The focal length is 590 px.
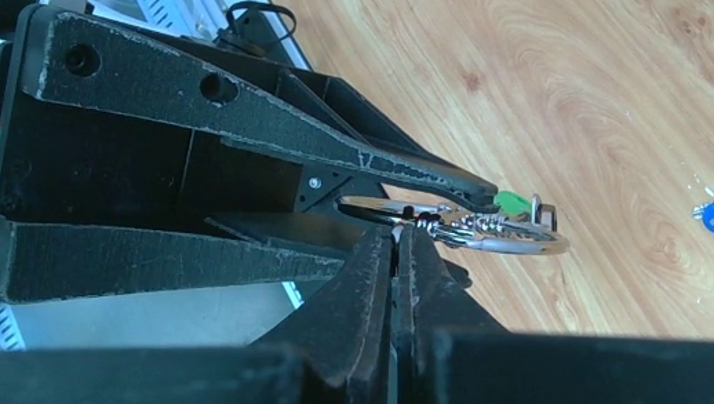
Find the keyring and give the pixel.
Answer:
[506,239]

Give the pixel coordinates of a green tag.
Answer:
(516, 203)

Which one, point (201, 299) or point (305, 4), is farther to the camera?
point (201, 299)

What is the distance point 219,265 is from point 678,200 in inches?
14.74

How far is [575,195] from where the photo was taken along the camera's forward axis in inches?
17.75

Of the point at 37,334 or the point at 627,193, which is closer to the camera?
the point at 627,193

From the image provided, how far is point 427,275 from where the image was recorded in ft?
0.341

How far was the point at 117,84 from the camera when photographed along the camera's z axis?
5.64 inches

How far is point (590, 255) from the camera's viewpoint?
44.6cm

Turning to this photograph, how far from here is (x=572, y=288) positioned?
1.483ft

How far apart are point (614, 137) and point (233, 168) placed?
34.8cm

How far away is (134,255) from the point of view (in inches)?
6.13

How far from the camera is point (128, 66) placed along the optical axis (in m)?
0.143

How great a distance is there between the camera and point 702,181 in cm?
41.2

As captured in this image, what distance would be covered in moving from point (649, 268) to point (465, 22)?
24.5 centimetres

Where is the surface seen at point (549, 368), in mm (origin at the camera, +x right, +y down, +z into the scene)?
(11, 9, 33)

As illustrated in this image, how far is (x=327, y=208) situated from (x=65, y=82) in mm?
92

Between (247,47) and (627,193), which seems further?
(247,47)

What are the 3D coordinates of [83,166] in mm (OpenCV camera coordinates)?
(-70, -9, 155)
